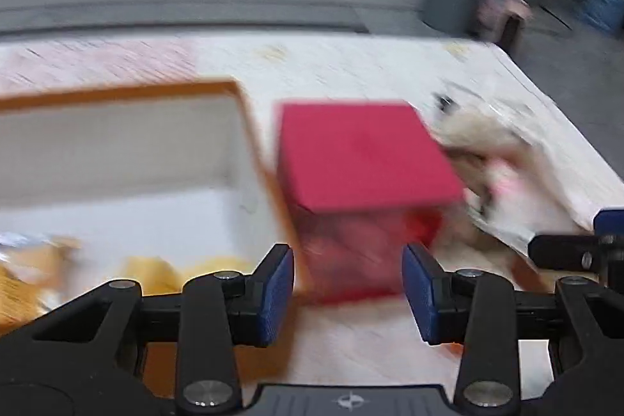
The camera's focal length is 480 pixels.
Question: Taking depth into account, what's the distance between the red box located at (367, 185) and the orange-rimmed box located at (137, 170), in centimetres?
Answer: 21.7 centimetres

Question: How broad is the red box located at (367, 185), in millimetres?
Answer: 113 millimetres

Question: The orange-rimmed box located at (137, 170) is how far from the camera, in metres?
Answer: 0.390 metres

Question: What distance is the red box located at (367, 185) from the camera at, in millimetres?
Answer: 302 millimetres

